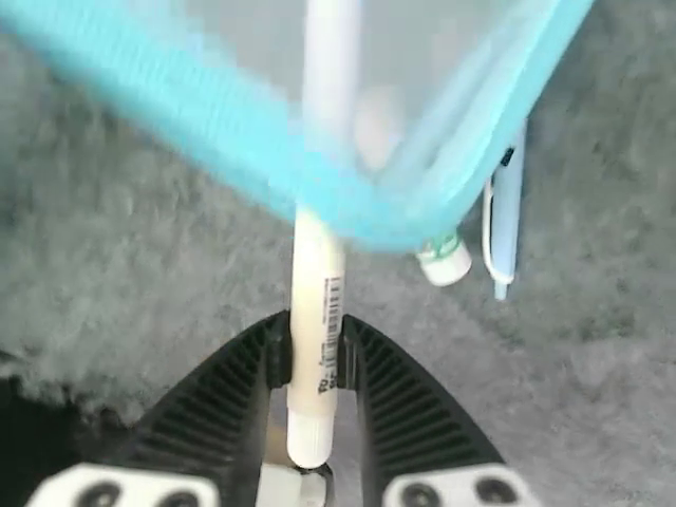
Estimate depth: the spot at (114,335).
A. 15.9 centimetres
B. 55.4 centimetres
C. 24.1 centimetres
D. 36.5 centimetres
C.

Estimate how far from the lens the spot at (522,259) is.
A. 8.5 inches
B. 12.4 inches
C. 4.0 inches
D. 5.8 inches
A.

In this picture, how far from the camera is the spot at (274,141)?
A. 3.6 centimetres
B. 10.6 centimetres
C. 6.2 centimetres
B.

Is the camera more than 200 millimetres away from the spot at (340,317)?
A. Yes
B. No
B.

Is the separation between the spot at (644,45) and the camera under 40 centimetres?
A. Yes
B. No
A.

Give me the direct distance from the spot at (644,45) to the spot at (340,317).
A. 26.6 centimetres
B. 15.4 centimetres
B.

